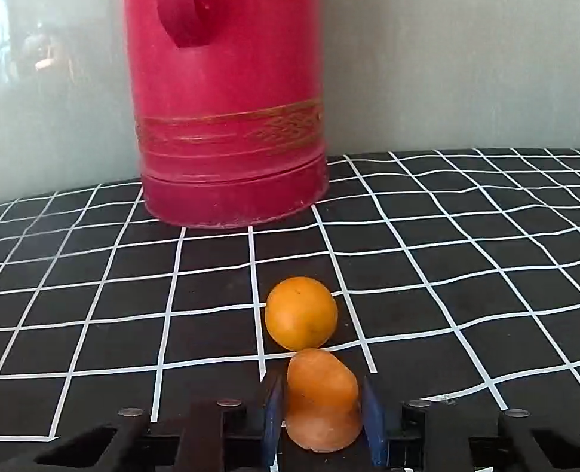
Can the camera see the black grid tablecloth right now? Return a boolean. True
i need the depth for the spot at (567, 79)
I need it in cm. 42.2 centimetres
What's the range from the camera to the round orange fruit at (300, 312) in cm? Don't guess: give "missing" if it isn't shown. 17.8 centimetres
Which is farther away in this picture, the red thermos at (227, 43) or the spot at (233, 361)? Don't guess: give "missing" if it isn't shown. The red thermos at (227, 43)
